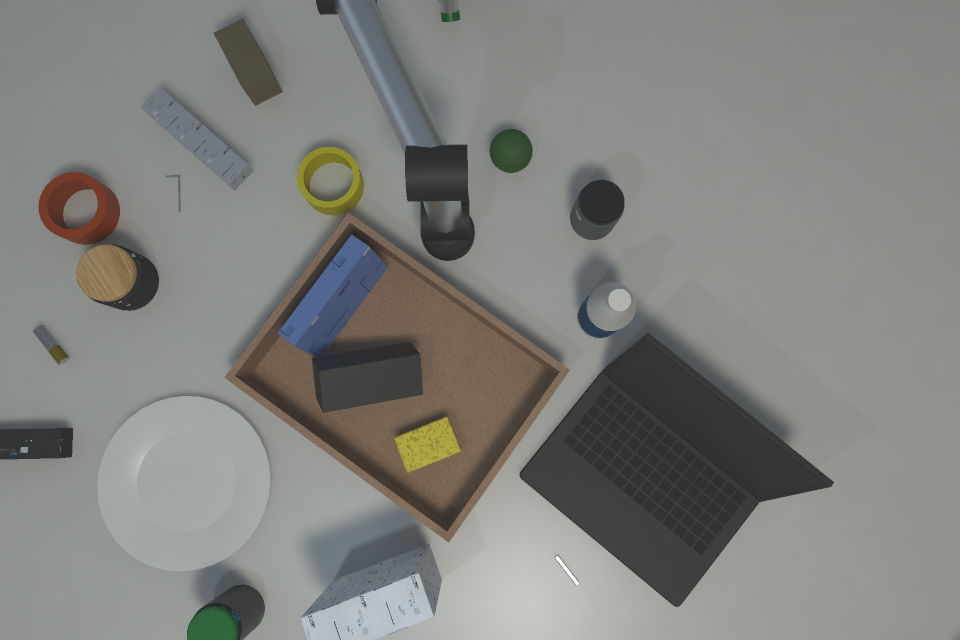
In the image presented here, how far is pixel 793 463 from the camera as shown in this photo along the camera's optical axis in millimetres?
1065

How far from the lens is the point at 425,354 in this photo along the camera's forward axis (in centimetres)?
125.4

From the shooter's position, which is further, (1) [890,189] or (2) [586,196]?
(1) [890,189]

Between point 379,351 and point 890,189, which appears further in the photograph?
point 890,189

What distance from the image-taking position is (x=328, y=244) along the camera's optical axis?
1200mm

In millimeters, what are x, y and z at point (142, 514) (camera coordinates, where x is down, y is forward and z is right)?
(291, 1221, -506)

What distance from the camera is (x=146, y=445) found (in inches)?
48.50

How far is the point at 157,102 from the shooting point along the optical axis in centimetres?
126.4

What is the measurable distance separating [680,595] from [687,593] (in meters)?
0.01

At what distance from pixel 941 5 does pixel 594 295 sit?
788 mm

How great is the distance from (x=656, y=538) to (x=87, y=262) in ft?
3.04

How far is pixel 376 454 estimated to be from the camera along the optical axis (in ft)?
4.05

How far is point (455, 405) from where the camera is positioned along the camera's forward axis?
49.00 inches

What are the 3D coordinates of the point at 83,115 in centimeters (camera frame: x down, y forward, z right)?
(-32.6, 129.9, -63.2)

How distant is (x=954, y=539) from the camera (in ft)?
4.03

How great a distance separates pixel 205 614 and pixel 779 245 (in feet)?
3.26

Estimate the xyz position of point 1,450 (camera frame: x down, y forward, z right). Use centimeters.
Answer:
(19.2, 120.0, -70.4)

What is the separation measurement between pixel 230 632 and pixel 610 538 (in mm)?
548

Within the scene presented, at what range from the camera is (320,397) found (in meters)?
1.15

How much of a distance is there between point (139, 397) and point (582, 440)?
2.227 ft

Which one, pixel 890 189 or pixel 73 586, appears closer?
pixel 73 586
